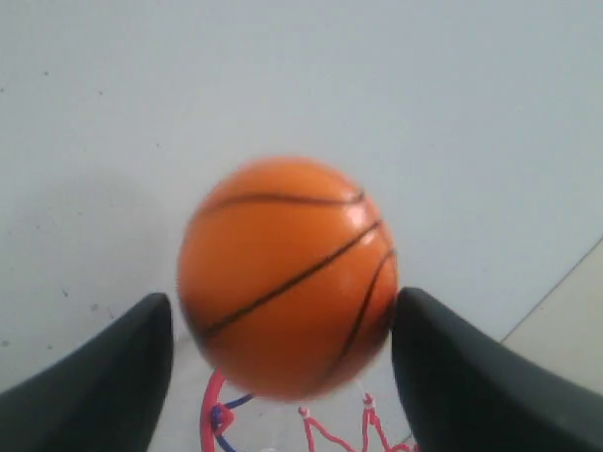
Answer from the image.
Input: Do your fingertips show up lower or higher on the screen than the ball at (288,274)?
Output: Lower.
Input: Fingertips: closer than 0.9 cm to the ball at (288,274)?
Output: No.
